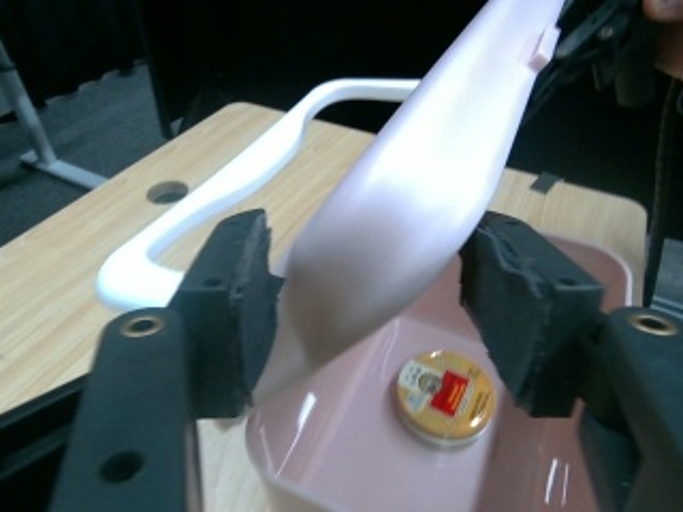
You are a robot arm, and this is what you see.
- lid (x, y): [415, 203]
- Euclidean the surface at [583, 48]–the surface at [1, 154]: 2.192 m
